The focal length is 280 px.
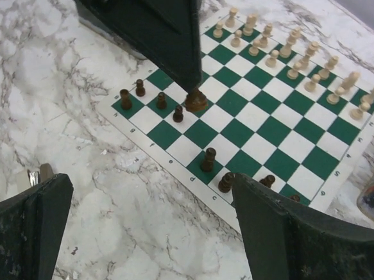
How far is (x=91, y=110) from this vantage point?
41.0cm

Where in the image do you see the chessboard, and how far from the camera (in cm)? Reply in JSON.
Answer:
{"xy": [265, 143], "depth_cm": 40.5}

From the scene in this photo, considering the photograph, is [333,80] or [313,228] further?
[333,80]

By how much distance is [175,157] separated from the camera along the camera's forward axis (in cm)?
38.2

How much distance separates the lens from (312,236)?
7.3 cm

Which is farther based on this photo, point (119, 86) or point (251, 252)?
point (119, 86)

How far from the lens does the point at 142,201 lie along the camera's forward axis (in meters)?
0.35

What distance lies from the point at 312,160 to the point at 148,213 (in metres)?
0.23

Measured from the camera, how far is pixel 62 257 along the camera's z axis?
1.012 feet

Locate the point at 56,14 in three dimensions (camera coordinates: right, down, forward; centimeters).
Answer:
(-25.0, -24.0, 51.0)

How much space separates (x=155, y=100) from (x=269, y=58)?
8.13 inches

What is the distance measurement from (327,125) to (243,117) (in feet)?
0.41

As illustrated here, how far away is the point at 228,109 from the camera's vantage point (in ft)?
1.41

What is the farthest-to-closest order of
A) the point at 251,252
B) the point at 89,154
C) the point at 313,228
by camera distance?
1. the point at 89,154
2. the point at 251,252
3. the point at 313,228

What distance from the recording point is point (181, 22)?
159 millimetres

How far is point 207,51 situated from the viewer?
48.6 cm

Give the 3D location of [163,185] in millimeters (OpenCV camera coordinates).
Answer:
(-32, 60, 363)

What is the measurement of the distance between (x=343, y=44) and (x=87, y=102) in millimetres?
458
